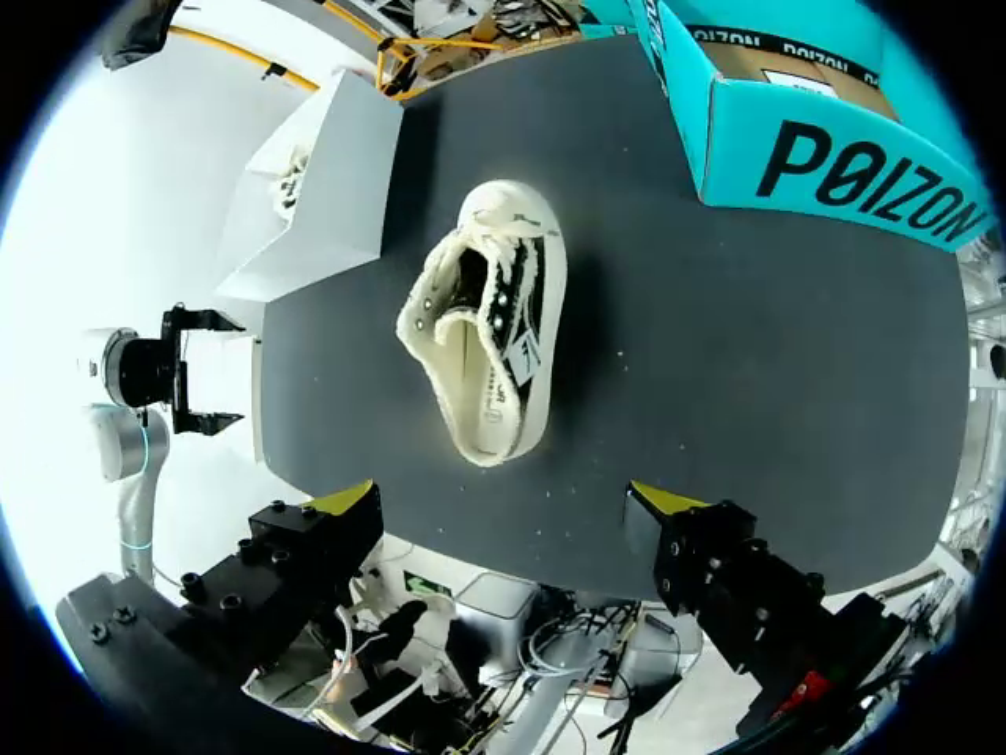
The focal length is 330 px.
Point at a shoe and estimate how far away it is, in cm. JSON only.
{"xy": [486, 324], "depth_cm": 21.1}
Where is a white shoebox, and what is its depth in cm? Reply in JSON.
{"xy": [313, 191], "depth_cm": 29.1}
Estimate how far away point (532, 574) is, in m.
0.304
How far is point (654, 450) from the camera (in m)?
0.255
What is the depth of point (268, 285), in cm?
44.9
